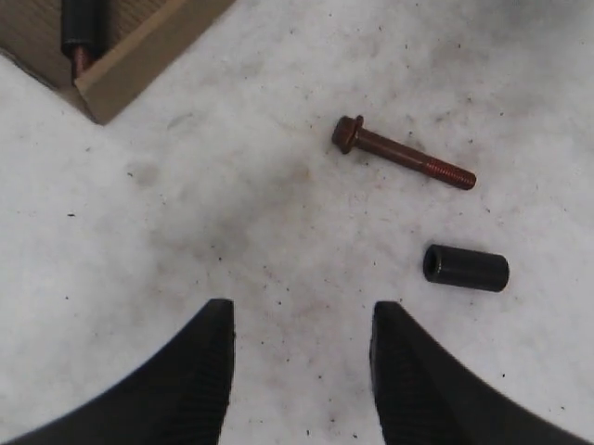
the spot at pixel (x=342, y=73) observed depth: 0.24 m
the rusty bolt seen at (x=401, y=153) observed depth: 0.22 m
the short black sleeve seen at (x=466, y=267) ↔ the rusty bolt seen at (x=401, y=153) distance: 0.06 m
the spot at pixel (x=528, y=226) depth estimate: 0.23 m
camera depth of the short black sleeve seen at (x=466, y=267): 0.21 m
